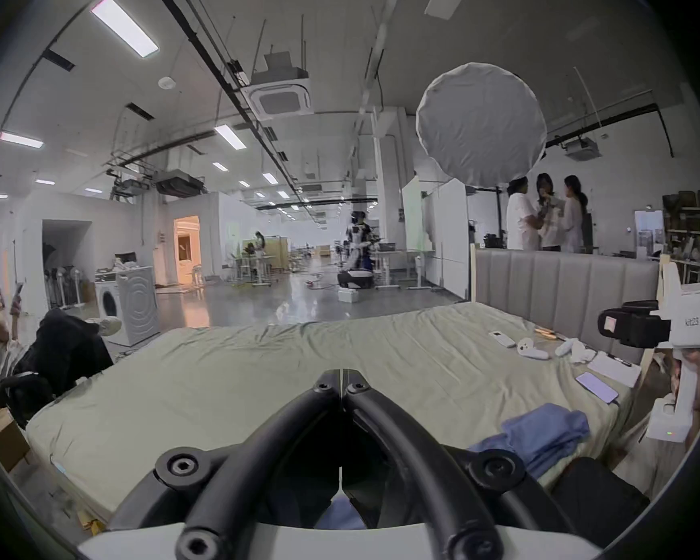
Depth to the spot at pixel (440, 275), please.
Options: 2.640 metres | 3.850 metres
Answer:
3.850 metres
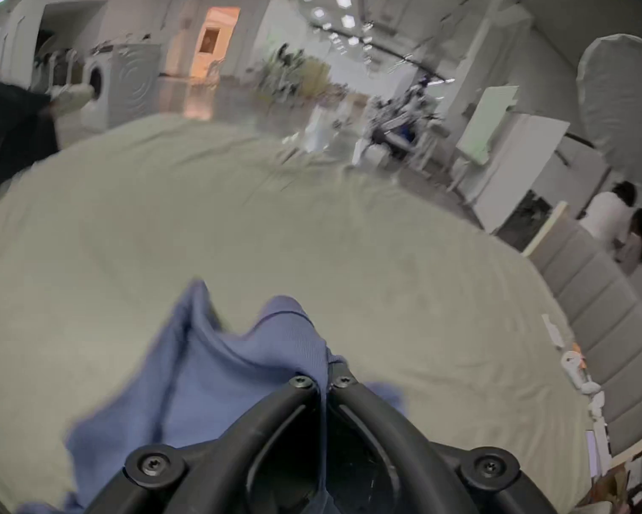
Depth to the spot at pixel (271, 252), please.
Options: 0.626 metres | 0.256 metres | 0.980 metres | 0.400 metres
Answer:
0.400 metres
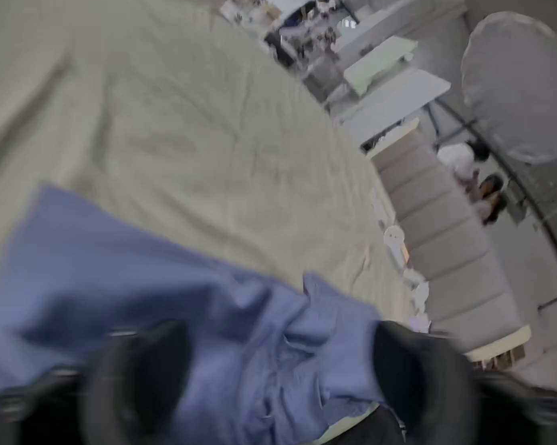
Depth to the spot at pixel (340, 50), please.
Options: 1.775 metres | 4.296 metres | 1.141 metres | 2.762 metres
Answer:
4.296 metres
